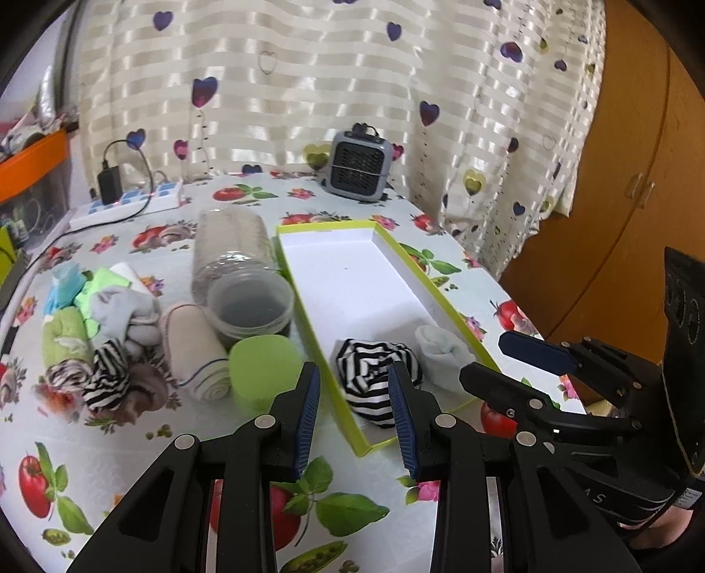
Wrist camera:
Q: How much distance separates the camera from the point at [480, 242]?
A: 37.9 inches
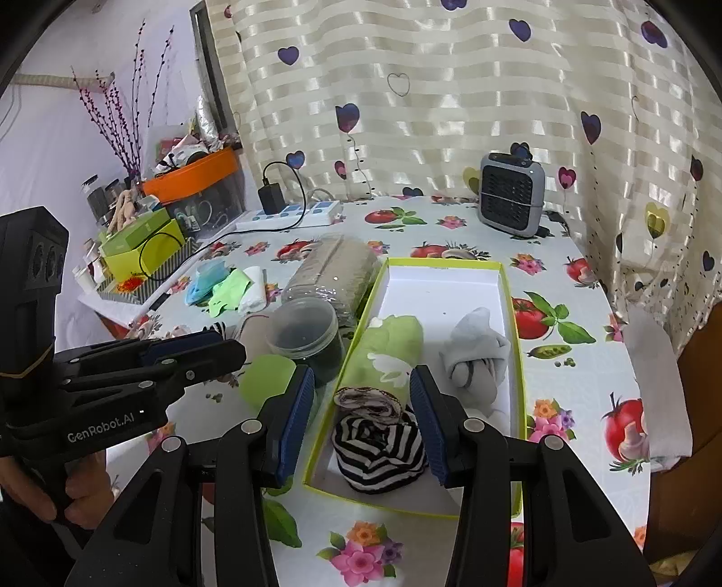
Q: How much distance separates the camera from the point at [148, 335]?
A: 14.9 inches
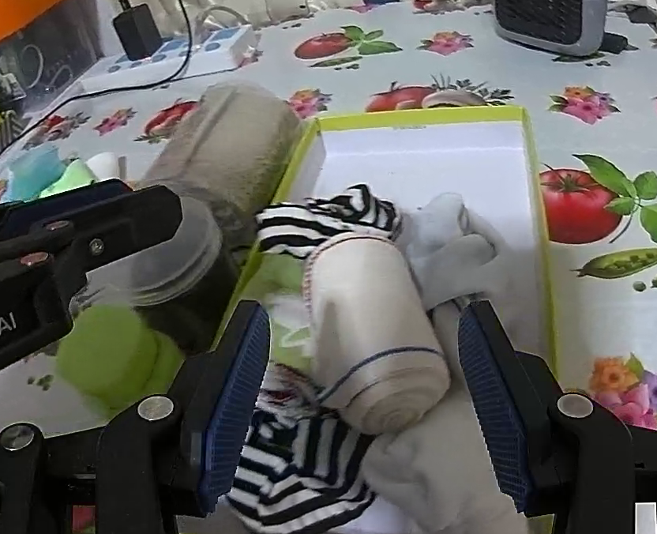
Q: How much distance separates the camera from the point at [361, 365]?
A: 6.3 inches
